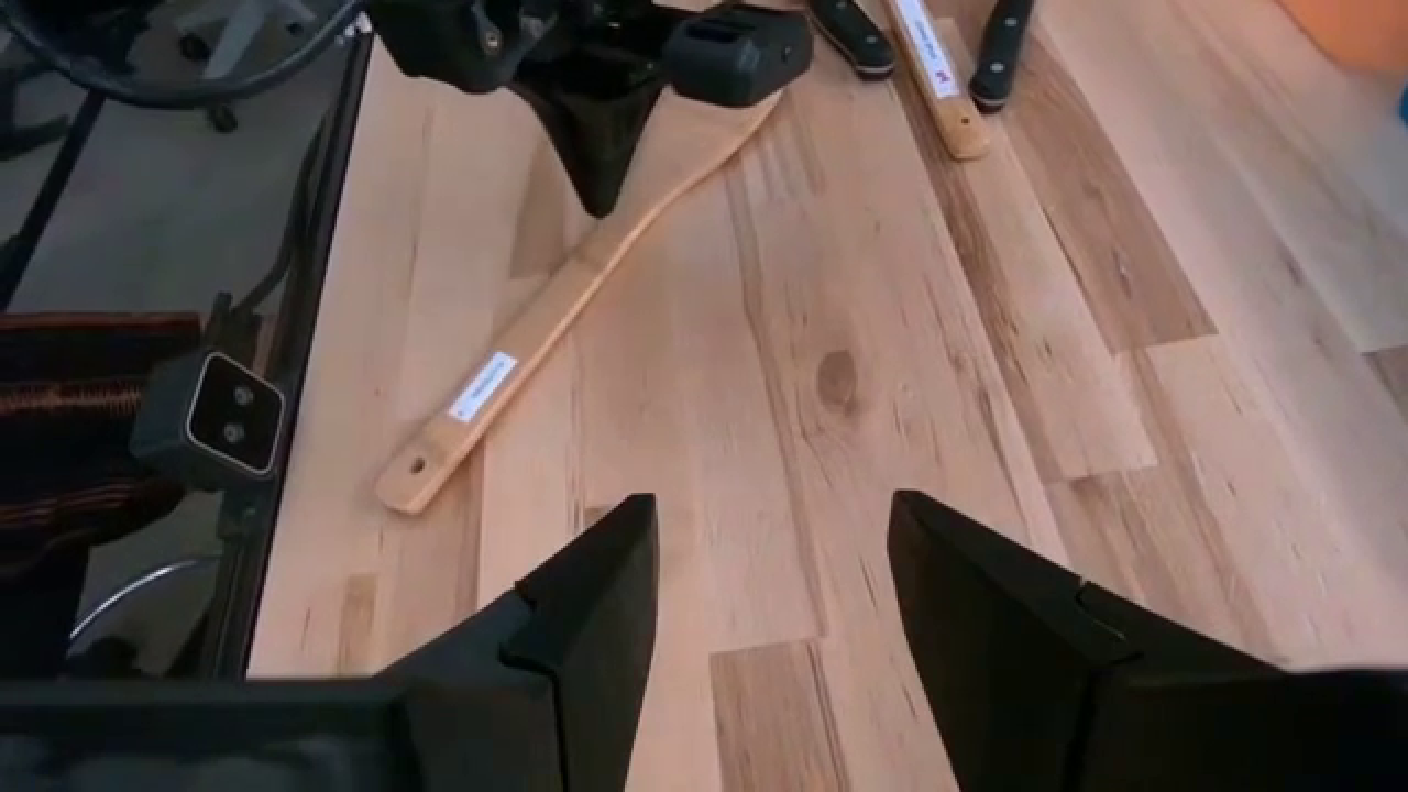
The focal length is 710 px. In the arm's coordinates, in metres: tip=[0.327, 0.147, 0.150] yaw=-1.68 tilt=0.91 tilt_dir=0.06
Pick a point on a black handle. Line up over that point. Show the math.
Black handle: pixel (1004, 34)
Spot straight below the gripper: (851, 683)
Error right in the image ≈ 0.109 m
Error up in the image ≈ 0.312 m
Image right, in the arm's axes = (cos(yaw), sin(yaw)) = (cos(-1.68), sin(-1.68)) = (-0.109, -0.994)
Image up, in the arm's axes = (-sin(yaw), cos(yaw)) = (0.994, -0.109)
Move = error right × image right + error up × image up = 0.109 × (-0.109, -0.994) + 0.312 × (0.994, -0.109) = (0.298, -0.142) m
New position = tip + move = (0.327, 0.147) + (0.298, -0.142) = (0.625, 0.005) m
Distance to move = √(0.298² + (-0.142)²) = 0.330 m
Lined up already (within 0.02 m)? 0.330 ≥ 0.02, so no
